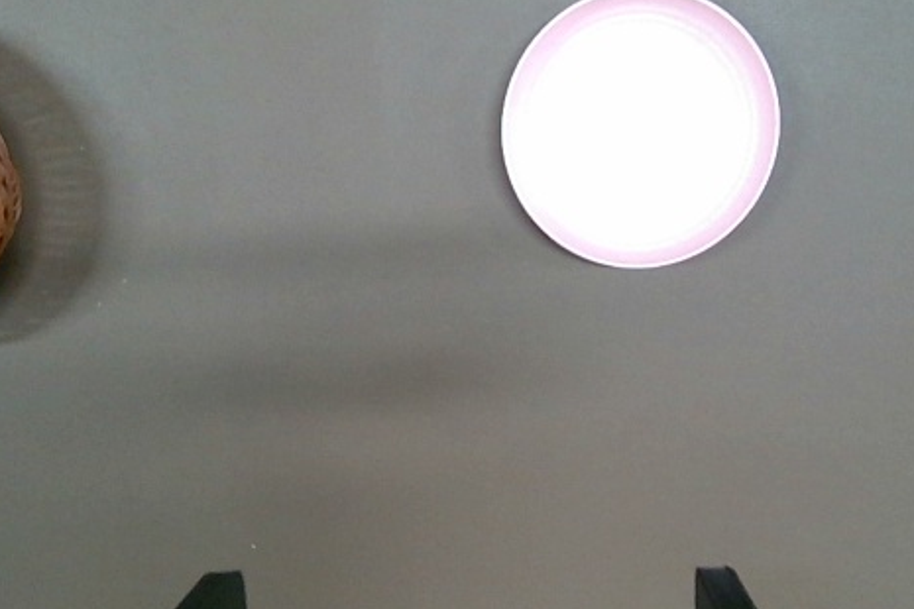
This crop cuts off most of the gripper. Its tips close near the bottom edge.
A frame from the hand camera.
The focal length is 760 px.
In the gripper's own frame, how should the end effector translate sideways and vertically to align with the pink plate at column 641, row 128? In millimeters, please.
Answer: You'd move 102 millimeters to the right and 143 millimeters up.
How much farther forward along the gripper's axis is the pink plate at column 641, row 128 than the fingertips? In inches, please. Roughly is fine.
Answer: Around 16 inches forward.
